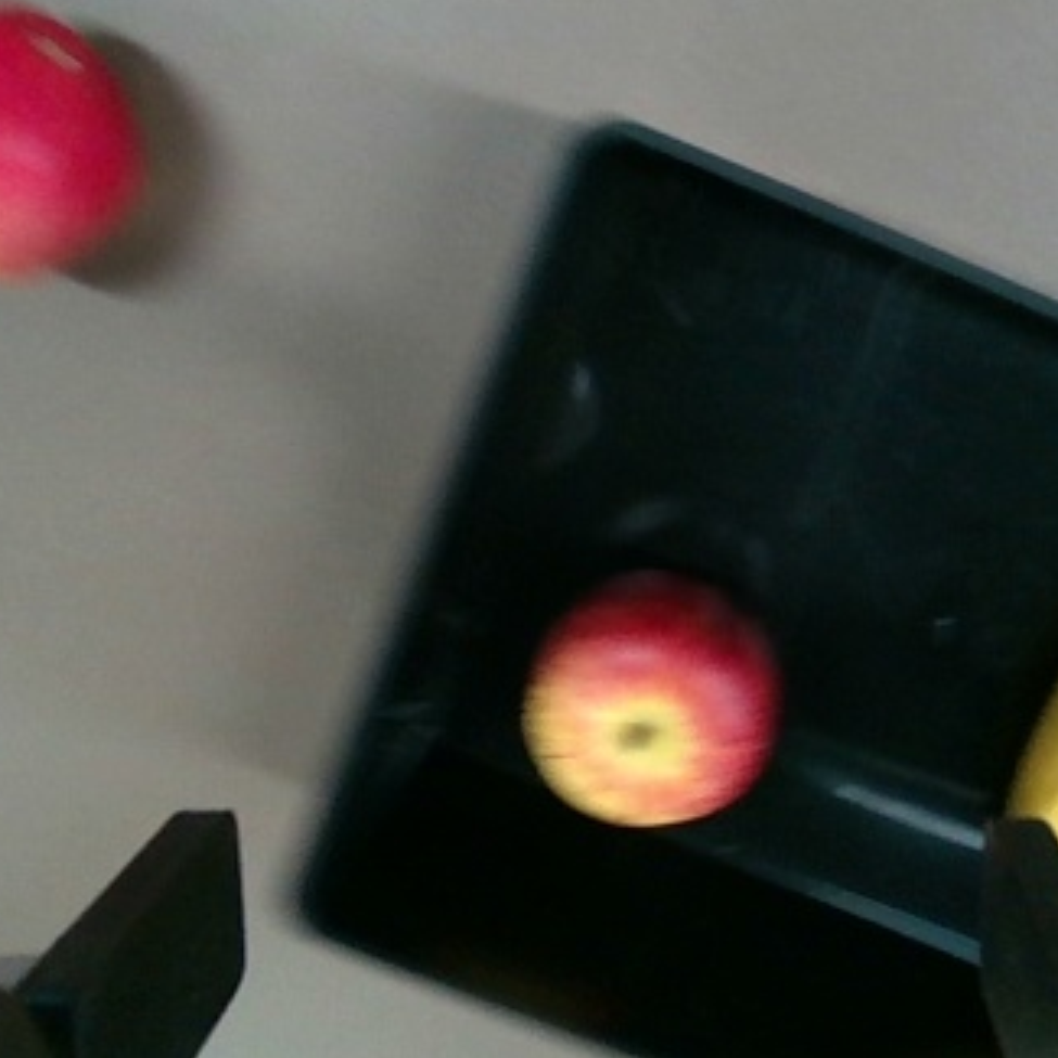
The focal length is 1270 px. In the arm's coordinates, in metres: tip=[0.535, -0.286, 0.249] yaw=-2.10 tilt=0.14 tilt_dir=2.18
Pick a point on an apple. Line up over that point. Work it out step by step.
Apple: at (652, 701)
Going straight down, the gripper lands at: (704, 432)
Error right in the image ~ -0.013 m
Error up in the image ~ -0.062 m
Image right, in the arm's axes = (cos(yaw), sin(yaw)) = (cos(-2.10), sin(-2.10)) = (-0.505, -0.863)
Image up, in the arm's axes = (-sin(yaw), cos(yaw)) = (0.863, -0.505)
Move = error right * image right + error up * image up = -0.013 * (-0.505, -0.863) + (-0.062) * (0.863, -0.505) = (-0.047, 0.043) m
New position = tip + move = (0.535, -0.286) + (-0.047, 0.043) = (0.488, -0.243) m
Length of the move = sqrt((-0.047)**2 + 0.043**2) = 0.064 m
Lined up already (within 0.02 m)? 0.064 >= 0.02, so no
